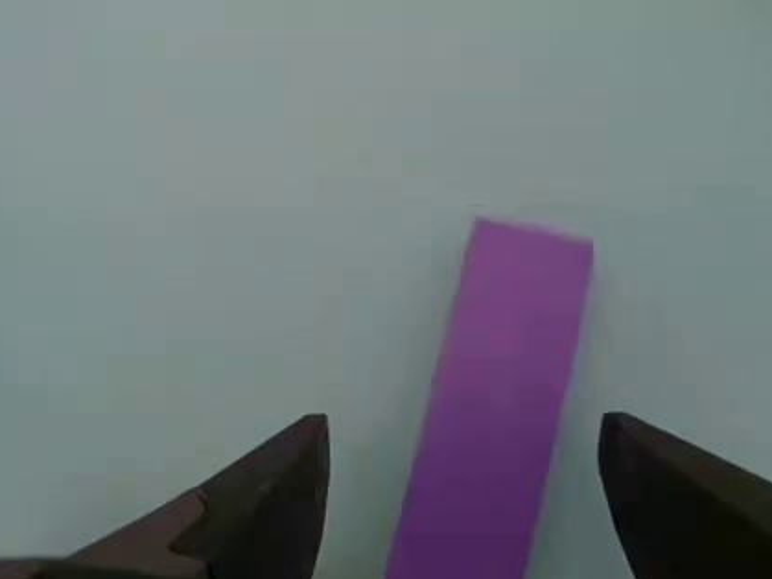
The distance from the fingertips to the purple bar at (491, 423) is 0.6 cm.
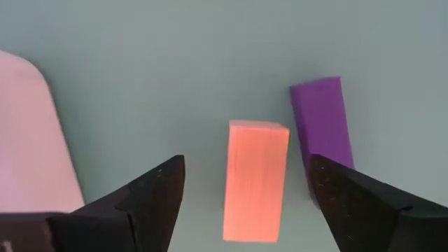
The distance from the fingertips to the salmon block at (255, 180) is 0.7 cm.
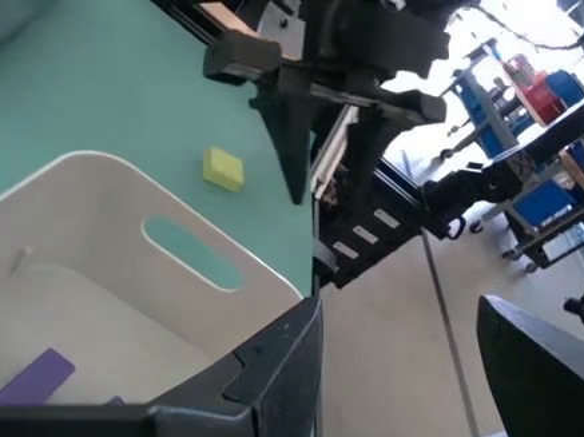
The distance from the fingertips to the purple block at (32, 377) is 15.9 cm.
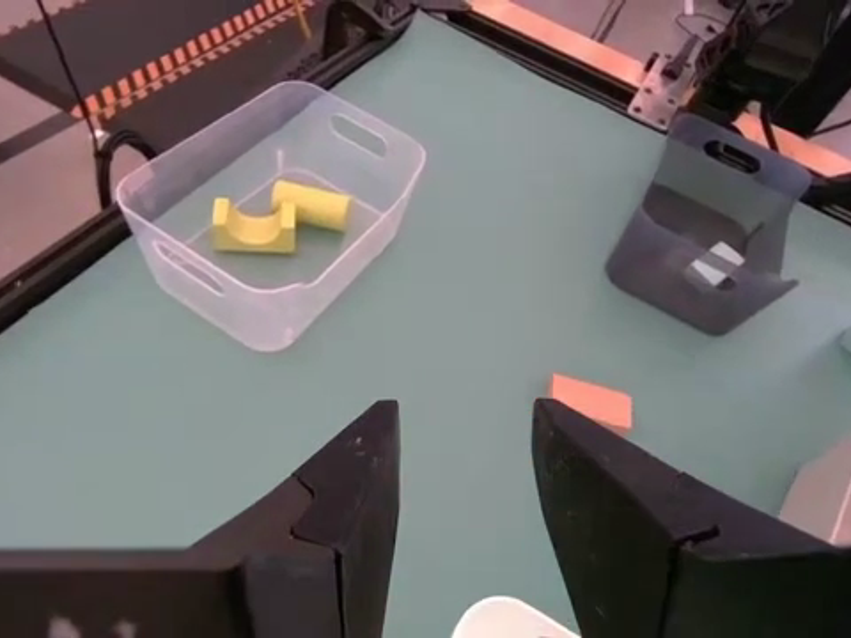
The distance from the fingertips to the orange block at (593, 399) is 33.3 cm.
